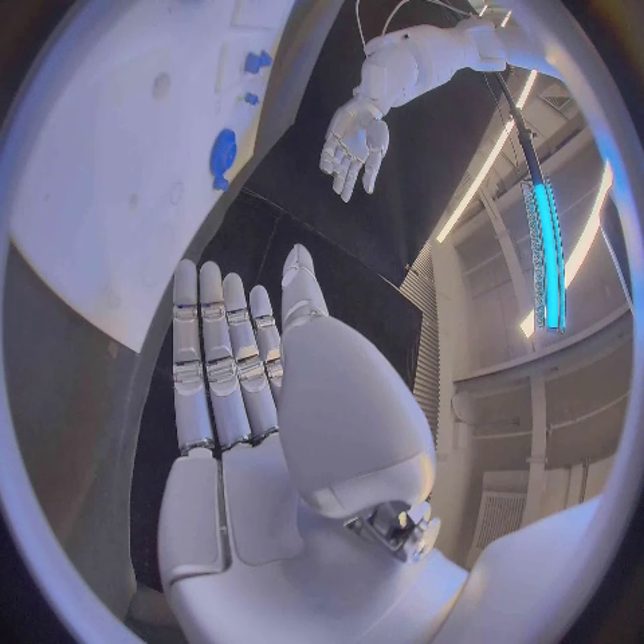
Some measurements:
Operator: Give me the range from the camera to the surface at column 218, row 134. Reply in plain English.
Robot: Depth: 0.230 m.
Operator: Could you tell me how far apart the surface at column 218, row 134 and the surface at column 164, row 191 really are? Reply in plain English.
Robot: Somewhere around 0.142 m.
Operator: depth from camera for the surface at column 164, row 191
Reply in plain English.
Robot: The depth is 0.170 m.
Operator: how far away is the surface at column 215, row 148 from the camera in this shot
Reply in plain English.
Robot: It's 0.237 m away.
